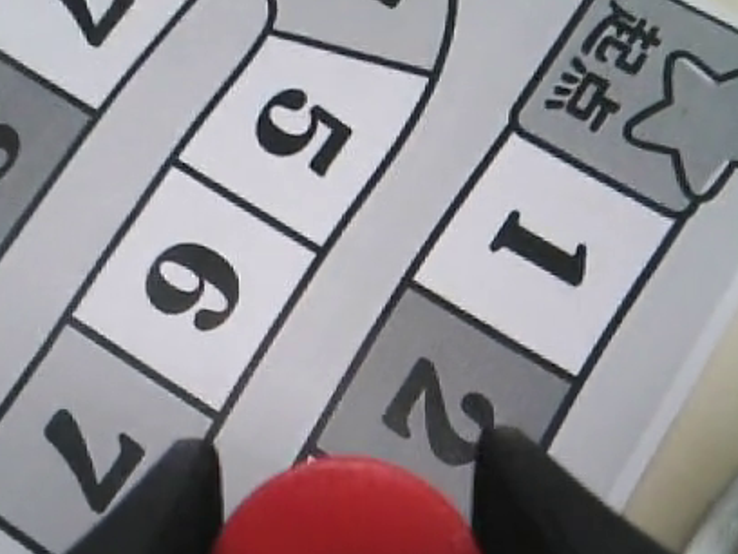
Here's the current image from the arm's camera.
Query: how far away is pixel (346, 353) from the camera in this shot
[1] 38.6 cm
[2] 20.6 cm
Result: 2
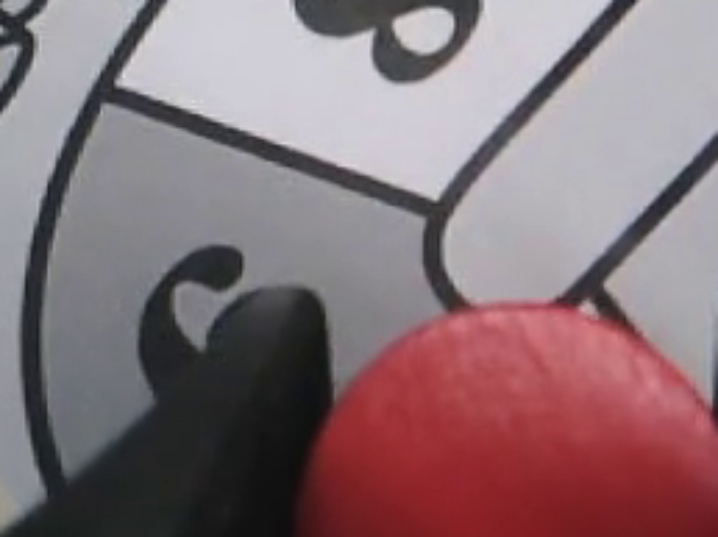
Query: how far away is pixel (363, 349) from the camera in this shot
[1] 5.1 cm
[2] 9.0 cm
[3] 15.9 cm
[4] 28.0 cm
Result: 3
